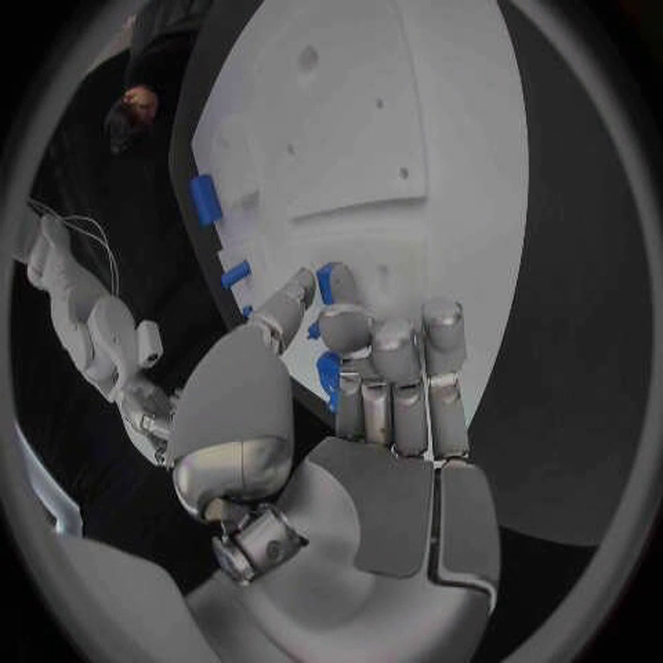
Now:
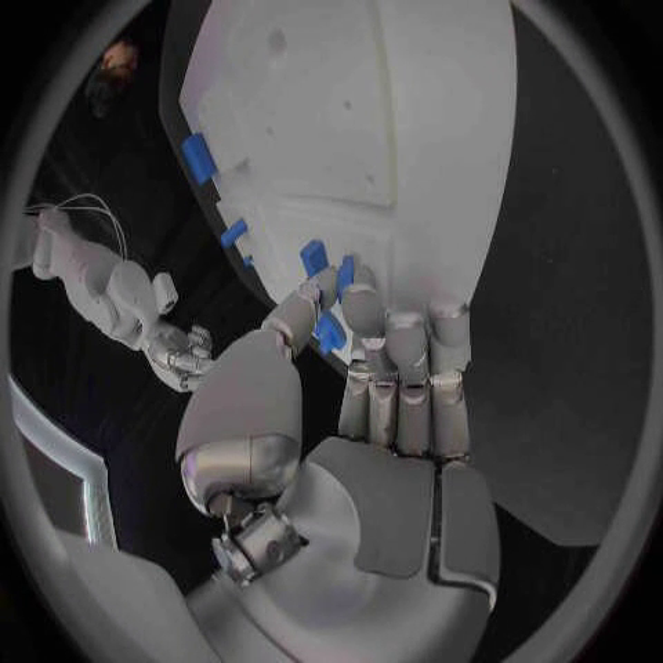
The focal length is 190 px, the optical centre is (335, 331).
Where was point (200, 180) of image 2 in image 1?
[204, 222]
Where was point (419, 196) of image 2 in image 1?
[451, 186]
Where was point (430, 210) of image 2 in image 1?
[463, 199]
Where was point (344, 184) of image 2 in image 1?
[372, 185]
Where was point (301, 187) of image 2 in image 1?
[320, 203]
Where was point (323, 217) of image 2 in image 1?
[343, 236]
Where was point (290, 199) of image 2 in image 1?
[303, 226]
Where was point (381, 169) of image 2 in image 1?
[414, 159]
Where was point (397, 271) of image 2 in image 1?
[430, 283]
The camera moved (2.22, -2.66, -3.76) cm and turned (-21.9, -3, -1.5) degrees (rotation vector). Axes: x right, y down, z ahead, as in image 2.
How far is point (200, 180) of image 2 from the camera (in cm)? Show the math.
Match in image 1: (204, 222)
Lens distortion: too large to triangulate
Depth ≈ 17.7 cm
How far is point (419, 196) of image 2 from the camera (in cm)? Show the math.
Match in image 1: (451, 186)
Lens distortion: too large to triangulate
Depth ≈ 8.4 cm
